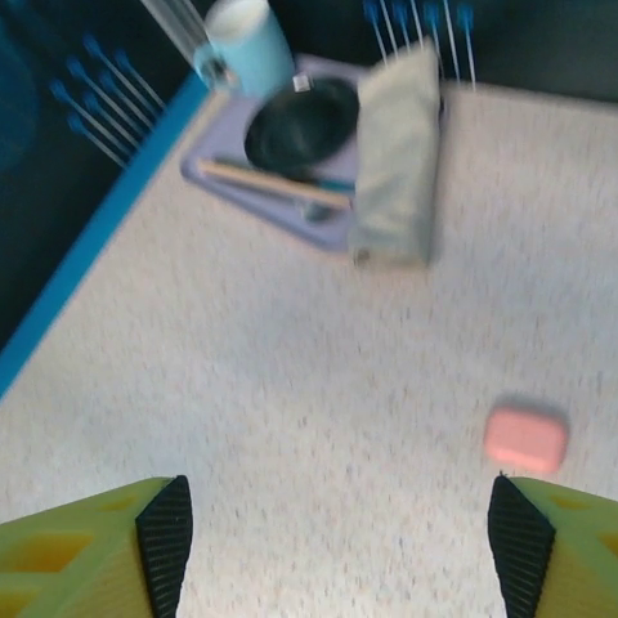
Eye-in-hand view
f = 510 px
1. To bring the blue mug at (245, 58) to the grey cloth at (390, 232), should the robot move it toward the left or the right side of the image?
Right.
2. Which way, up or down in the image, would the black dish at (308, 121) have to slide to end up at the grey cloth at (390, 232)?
Down.
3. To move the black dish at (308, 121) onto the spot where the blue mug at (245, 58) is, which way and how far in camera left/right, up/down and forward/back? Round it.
8 centimetres to the left / 7 centimetres up / 1 centimetre back.
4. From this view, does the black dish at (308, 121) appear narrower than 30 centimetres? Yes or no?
Yes.
